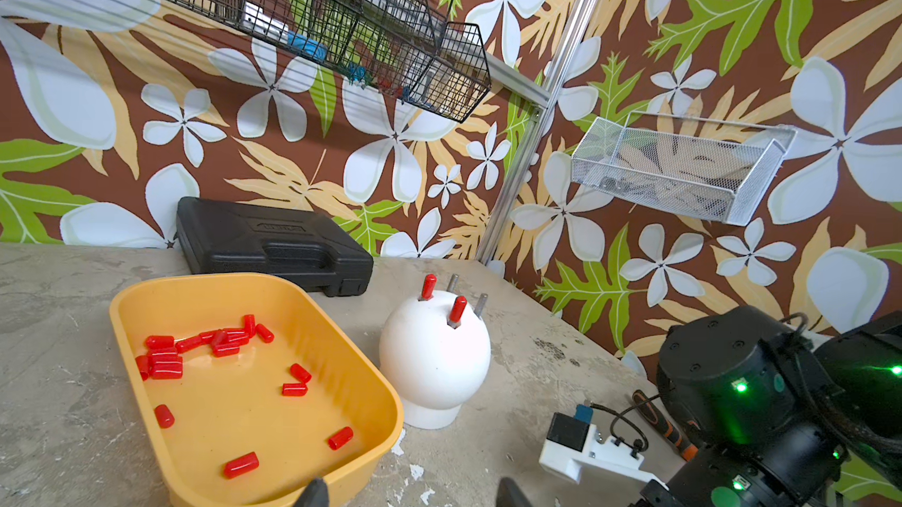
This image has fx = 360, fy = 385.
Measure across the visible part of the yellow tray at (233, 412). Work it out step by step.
Actual span ≈ 16.1 cm
Edge pixels: (149, 435), (369, 361)
Apparent span = √((369 - 149)² + (435 - 361)²) = 232 px
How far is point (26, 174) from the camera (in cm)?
41.5
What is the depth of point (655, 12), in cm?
67.9
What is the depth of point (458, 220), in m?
0.893
